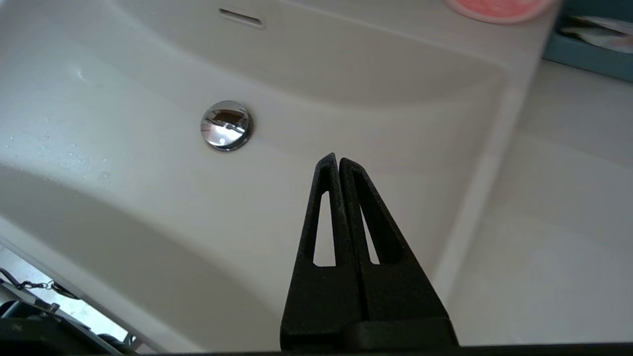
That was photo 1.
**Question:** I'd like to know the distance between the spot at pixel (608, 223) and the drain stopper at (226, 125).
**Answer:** around 41.3 centimeters

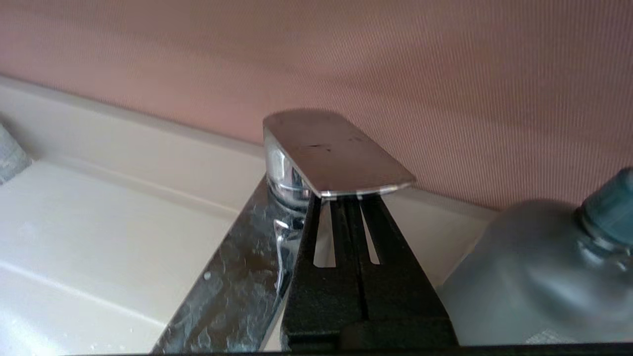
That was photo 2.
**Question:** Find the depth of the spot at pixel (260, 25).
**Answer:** around 20.4 centimeters

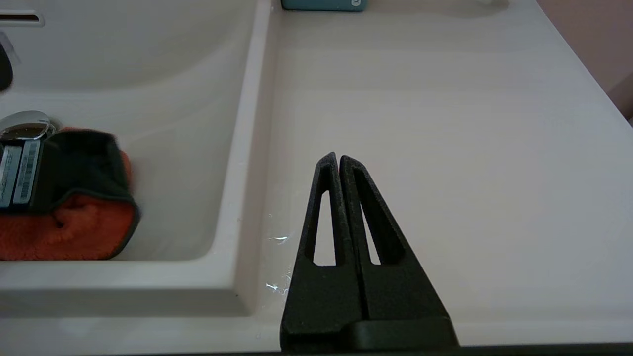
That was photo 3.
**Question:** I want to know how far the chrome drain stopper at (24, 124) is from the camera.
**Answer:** around 38.5 centimeters

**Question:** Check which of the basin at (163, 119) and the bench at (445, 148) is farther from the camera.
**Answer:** the basin

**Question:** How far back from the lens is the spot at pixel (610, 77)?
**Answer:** around 61.1 centimeters

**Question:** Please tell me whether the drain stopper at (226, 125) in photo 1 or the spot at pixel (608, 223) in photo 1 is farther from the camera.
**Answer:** the drain stopper at (226, 125) in photo 1

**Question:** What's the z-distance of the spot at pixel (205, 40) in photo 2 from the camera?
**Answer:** around 22.3 centimeters

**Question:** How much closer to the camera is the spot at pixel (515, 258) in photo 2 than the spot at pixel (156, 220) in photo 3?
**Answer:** 16.8 centimeters

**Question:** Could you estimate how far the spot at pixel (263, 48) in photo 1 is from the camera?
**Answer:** around 38.5 centimeters

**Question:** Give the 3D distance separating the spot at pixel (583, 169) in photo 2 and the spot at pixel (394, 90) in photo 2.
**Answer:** around 13.1 centimeters

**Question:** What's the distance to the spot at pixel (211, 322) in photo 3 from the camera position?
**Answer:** around 22.8 centimeters

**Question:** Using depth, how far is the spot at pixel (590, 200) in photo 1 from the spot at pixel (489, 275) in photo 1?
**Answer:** around 11.0 centimeters

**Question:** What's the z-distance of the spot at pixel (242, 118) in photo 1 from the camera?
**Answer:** around 41.8 centimeters

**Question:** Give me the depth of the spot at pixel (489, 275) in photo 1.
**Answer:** around 27.6 centimeters

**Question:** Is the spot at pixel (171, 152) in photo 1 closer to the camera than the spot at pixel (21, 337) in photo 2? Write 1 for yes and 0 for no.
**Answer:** 0

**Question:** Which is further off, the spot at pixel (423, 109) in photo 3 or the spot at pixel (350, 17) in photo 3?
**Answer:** the spot at pixel (350, 17) in photo 3

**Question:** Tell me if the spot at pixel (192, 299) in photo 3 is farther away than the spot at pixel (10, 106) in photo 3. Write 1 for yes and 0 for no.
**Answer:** 0

